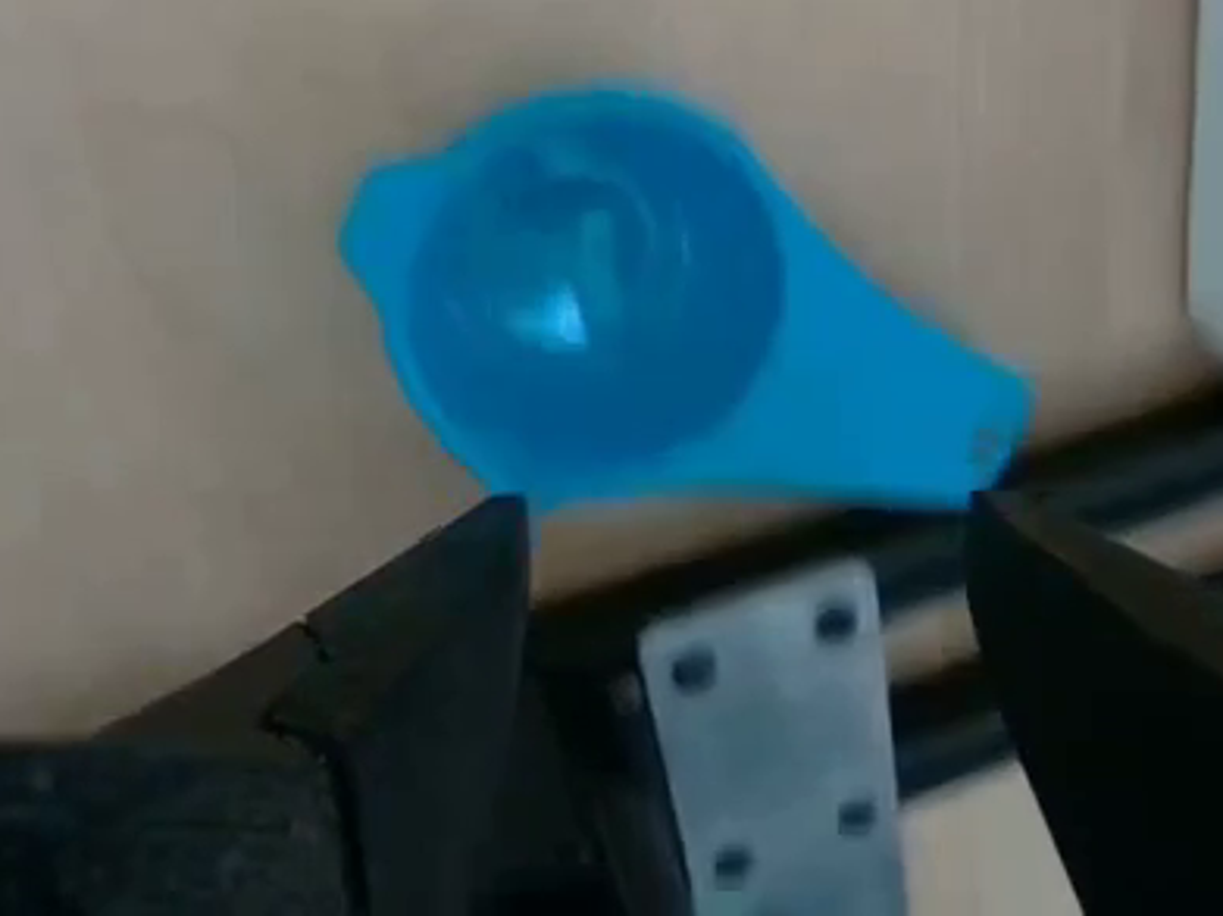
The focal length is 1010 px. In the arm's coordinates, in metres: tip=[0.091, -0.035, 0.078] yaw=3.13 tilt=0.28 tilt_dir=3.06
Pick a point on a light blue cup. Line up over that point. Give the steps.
Light blue cup: pixel (577, 289)
Going straight down, the gripper lands at: (576, 294)
Offset right in the image ~ 0.000 m
Offset up in the image ~ 0.001 m
Image right, in the arm's axes = (cos(yaw), sin(yaw)) = (cos(3.13), sin(3.13)) = (-1.000, 0.012)
Image up, in the arm's axes = (-sin(yaw), cos(yaw)) = (-0.012, -1.000)
Move = offset right * image right + offset up * image up = 0.000 * (-1.000, 0.012) + 0.001 * (-0.012, -1.000) = (0.000, -0.001) m
New position = tip + move = (0.091, -0.035) + (0.000, -0.001) = (0.091, -0.036) m
Length of the move = sqrt(0.000**2 + (-0.001)**2) = 0.001 m
Lined up before the move (within 0.02 m)? 0.001 < 0.02, so yes
